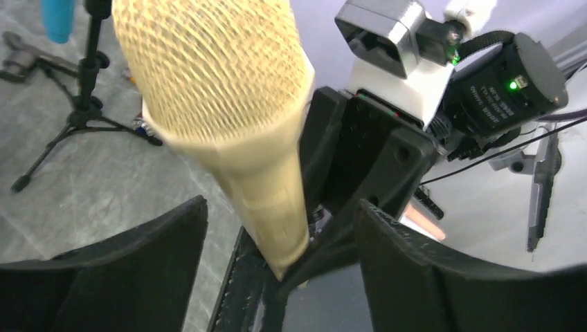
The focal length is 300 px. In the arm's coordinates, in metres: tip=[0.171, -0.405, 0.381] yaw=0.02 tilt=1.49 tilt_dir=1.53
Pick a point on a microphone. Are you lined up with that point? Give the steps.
Microphone: at (221, 66)
Spot straight below the gripper: (280, 202)
Error right in the image ≈ -0.059 m
Error up in the image ≈ -0.016 m (as if seen from straight overhead; perspective puts the point's pixel above the landing spot)
Image right, in the arm's axes = (cos(yaw), sin(yaw)) = (cos(0.02), sin(0.02)) = (1.000, 0.020)
Image up, in the arm's axes = (-sin(yaw), cos(yaw)) = (-0.020, 1.000)
Move = error right · image right + error up · image up = -0.059 · (1.000, 0.020) + (-0.016) · (-0.020, 1.000) = (-0.059, -0.017) m
Target = tip + move = (0.171, -0.405) + (-0.059, -0.017) = (0.112, -0.422) m
Length of the move = √((-0.059)² + (-0.017)²) = 0.061 m
Lined up (within 0.02 m)? 0.061 ≥ 0.02, so no
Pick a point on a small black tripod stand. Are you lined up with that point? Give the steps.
Small black tripod stand: at (86, 104)
Spot straight below the gripper: (280, 202)
Error right in the image ≈ -0.140 m
Error up in the image ≈ 0.211 m
Image right, in the arm's axes = (cos(yaw), sin(yaw)) = (cos(0.02), sin(0.02)) = (1.000, 0.020)
Image up, in the arm's axes = (-sin(yaw), cos(yaw)) = (-0.020, 1.000)
Move = error right · image right + error up · image up = -0.140 · (1.000, 0.020) + 0.211 · (-0.020, 1.000) = (-0.144, 0.208) m
Target = tip + move = (0.171, -0.405) + (-0.144, 0.208) = (0.027, -0.197) m
Length of the move = √((-0.144)² + 0.208²) = 0.253 m
Lined up (within 0.02 m)? 0.253 ≥ 0.02, so no
